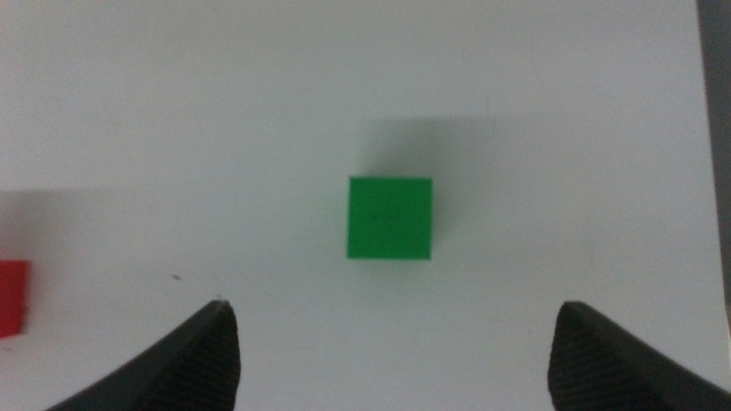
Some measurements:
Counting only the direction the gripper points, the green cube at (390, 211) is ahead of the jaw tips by 7.2 inches.
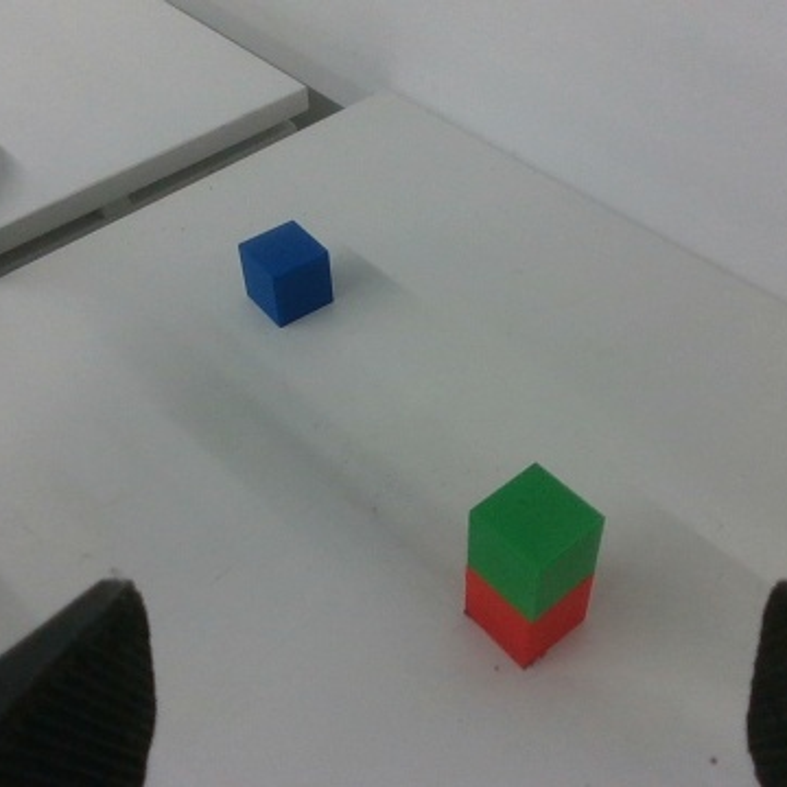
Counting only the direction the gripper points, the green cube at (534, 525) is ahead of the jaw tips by 13.5 inches.
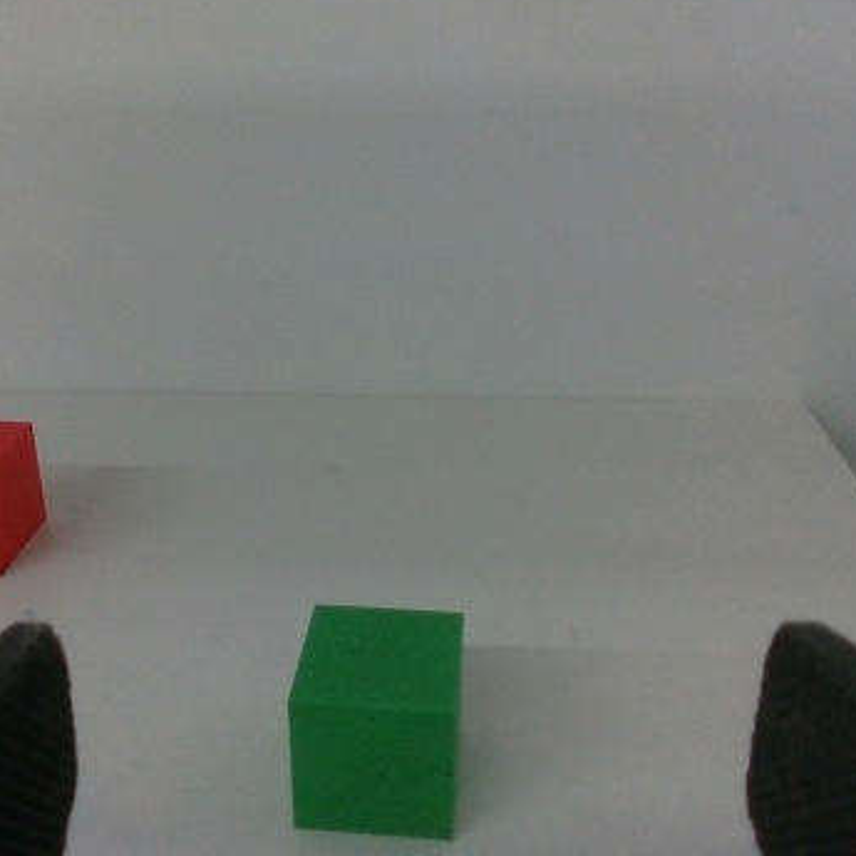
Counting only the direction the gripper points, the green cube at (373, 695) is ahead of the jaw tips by 7.1 inches.
